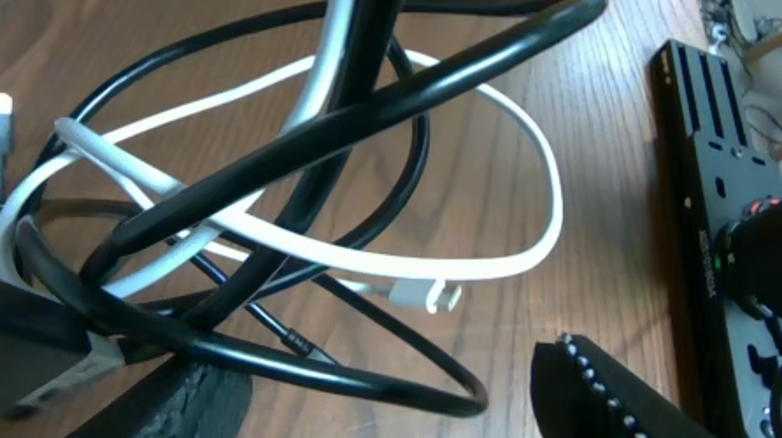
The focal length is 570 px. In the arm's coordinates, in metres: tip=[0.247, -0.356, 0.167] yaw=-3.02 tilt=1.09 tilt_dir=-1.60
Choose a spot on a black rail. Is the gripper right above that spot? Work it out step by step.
Black rail: at (725, 202)
Spot straight below the gripper: below the image
Offset right in the image ~ 0.259 m
Offset up in the image ~ 0.164 m
Image right, in the arm's axes = (cos(yaw), sin(yaw)) = (cos(-3.02), sin(-3.02)) = (-0.993, -0.121)
Image up, in the arm's axes = (-sin(yaw), cos(yaw)) = (0.121, -0.993)
Move = offset right * image right + offset up * image up = 0.259 * (-0.993, -0.121) + 0.164 * (0.121, -0.993) = (-0.237, -0.194) m
Target = tip + move = (0.247, -0.356) + (-0.237, -0.194) = (0.010, -0.550) m
Length of the move = sqrt((-0.237)**2 + (-0.194)**2) = 0.306 m
Lined up (within 0.02 m)? 0.306 >= 0.02, so no
